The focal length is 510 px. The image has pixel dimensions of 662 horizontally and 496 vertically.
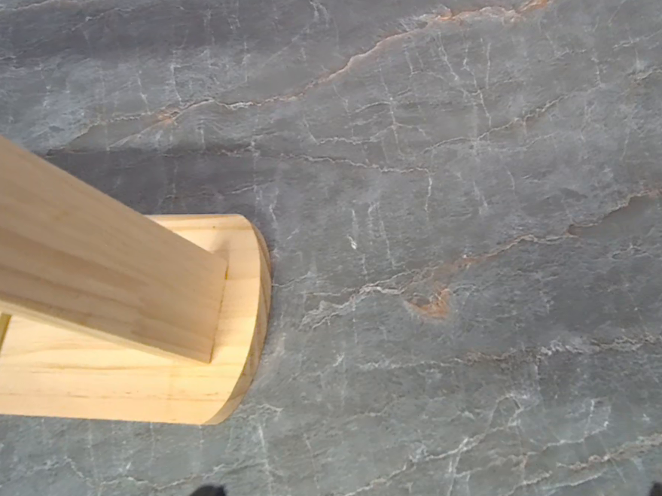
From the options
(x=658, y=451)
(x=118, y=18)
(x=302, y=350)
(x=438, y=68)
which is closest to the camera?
(x=658, y=451)

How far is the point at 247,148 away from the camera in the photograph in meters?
0.279

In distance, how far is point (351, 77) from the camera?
0.897 feet

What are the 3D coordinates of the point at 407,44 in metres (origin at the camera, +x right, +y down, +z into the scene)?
(0.043, -0.103, 0.269)

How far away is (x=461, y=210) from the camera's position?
23.1 cm

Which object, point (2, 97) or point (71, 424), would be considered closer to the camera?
point (71, 424)

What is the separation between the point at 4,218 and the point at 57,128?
19.4cm

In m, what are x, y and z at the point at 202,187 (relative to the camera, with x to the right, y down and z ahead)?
(-0.063, -0.030, 0.280)

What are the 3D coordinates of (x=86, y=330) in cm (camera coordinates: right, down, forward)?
(-7.3, 2.4, 17.7)

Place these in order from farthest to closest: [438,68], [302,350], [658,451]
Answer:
[438,68]
[302,350]
[658,451]

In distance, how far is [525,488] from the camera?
188 millimetres

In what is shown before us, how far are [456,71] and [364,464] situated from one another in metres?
0.182

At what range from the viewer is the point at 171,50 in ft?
1.042

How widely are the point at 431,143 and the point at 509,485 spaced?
14.8cm

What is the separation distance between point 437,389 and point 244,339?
86mm

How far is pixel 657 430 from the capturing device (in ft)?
0.584

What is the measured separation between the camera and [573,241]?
0.210 m

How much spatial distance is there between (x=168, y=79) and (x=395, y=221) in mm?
161

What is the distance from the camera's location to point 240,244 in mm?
249

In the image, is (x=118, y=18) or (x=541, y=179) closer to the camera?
(x=541, y=179)

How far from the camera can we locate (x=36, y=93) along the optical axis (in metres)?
0.337

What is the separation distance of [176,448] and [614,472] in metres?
0.183

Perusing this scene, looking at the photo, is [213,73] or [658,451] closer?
[658,451]
